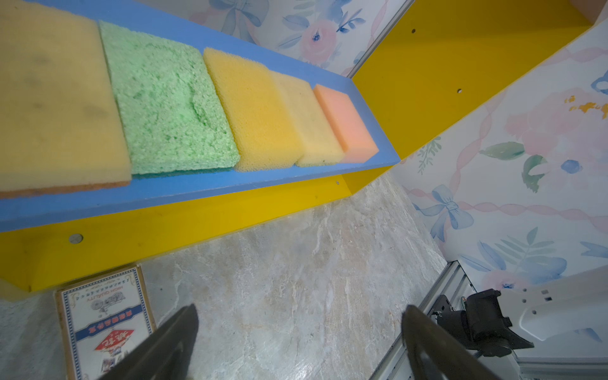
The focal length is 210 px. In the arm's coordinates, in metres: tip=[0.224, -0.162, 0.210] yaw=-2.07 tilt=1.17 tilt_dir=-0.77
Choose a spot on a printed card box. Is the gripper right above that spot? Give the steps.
Printed card box: at (105, 324)
Where the gripper would land: (199, 343)
Offset right in the picture ≈ -0.086 m
Offset up in the picture ≈ 0.011 m
Picture right, in the arm's axes = (cos(yaw), sin(yaw)) = (cos(-2.07), sin(-2.07)) = (-0.479, -0.878)
Picture up, in the arm's axes = (-sin(yaw), cos(yaw)) = (0.878, -0.479)
Move = offset right × picture right + offset up × picture up = -0.086 × (-0.479, -0.878) + 0.011 × (0.878, -0.479) = (0.051, 0.070) m
Goal = tip + move = (0.224, -0.162) + (0.051, 0.070) = (0.275, -0.092) m
Length of the move = √(0.051² + 0.070²) = 0.087 m
Lined up (within 0.02 m)? 0.087 ≥ 0.02, so no
